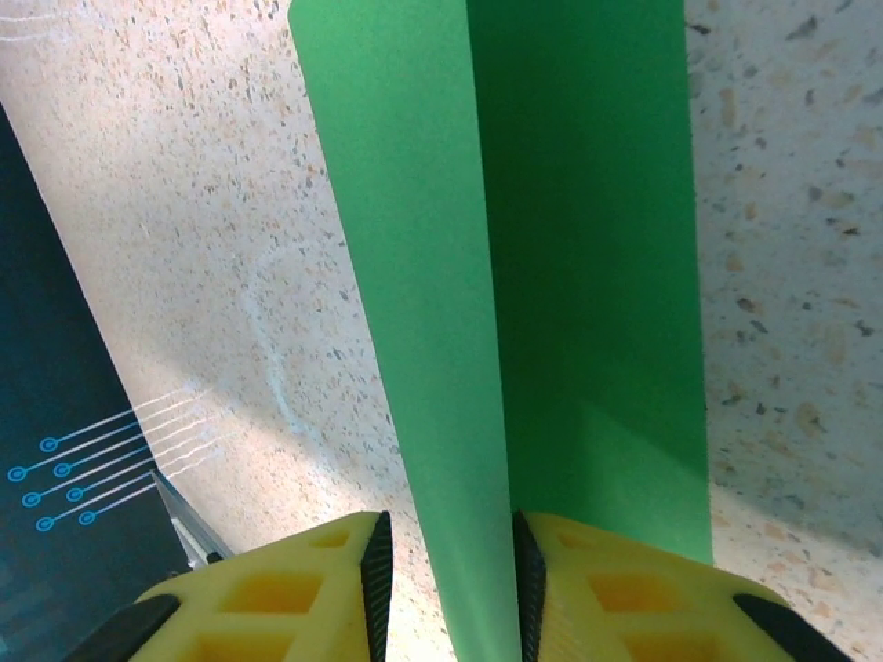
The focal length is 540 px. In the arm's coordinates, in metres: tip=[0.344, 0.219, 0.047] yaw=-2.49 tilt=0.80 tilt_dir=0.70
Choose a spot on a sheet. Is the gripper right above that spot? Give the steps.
Sheet: pixel (580, 276)
Spot straight below the gripper: (579, 435)
Gap right in the image ≈ 0.006 m
Gap up in the image ≈ 0.044 m
Image right, in the arm's axes = (cos(yaw), sin(yaw)) = (cos(-2.49), sin(-2.49)) = (-0.795, -0.606)
Image up, in the arm's axes = (-sin(yaw), cos(yaw)) = (0.606, -0.795)
Move = gap right × image right + gap up × image up = 0.006 × (-0.795, -0.606) + 0.044 × (0.606, -0.795) = (0.022, -0.039) m
Goal = tip + move = (0.344, 0.219) + (0.022, -0.039) = (0.366, 0.180) m
Distance to move = √(0.022² + (-0.039)²) = 0.045 m
Lined up (within 0.02 m)? 0.045 ≥ 0.02, so no
